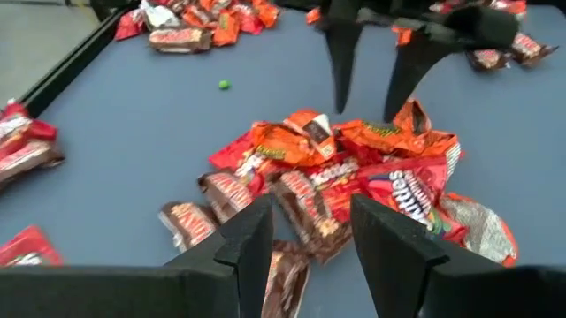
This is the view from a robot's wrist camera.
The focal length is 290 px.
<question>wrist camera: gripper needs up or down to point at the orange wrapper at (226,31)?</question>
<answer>up</answer>
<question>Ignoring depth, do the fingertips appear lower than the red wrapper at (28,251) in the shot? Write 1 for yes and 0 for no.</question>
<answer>0</answer>
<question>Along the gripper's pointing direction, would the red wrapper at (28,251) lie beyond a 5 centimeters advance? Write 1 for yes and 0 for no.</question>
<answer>1</answer>
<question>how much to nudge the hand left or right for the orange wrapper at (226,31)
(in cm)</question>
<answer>10.1 centimeters to the left</answer>
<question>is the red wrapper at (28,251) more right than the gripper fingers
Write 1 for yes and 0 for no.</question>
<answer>0</answer>
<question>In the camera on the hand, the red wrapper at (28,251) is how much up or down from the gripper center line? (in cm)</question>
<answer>9.9 centimeters down</answer>
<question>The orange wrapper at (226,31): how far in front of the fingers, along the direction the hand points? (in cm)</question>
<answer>roughly 38.3 centimeters</answer>
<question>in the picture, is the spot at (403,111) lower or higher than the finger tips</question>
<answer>higher</answer>
